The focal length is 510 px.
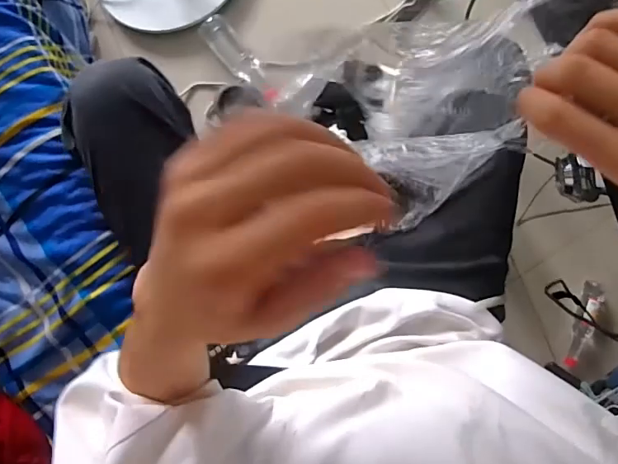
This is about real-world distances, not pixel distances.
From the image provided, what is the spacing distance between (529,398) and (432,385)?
3.69 inches

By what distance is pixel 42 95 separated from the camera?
576 mm

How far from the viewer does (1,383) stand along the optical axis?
605 mm

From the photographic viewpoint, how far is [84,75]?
19.69 inches

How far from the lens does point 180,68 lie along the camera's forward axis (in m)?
1.059

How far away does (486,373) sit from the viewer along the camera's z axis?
0.460m

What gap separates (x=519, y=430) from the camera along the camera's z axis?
0.368 meters

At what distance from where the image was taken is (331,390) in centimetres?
46.1

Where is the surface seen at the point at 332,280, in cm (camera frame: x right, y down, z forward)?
(0.9, 1.9, 19.9)

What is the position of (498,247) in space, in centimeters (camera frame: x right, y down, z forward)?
(23.2, 2.0, 59.6)

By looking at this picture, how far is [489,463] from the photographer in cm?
32.3

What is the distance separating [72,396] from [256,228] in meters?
0.294

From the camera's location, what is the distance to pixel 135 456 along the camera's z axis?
289 millimetres

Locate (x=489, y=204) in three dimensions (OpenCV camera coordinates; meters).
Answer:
(0.216, -0.033, 0.585)
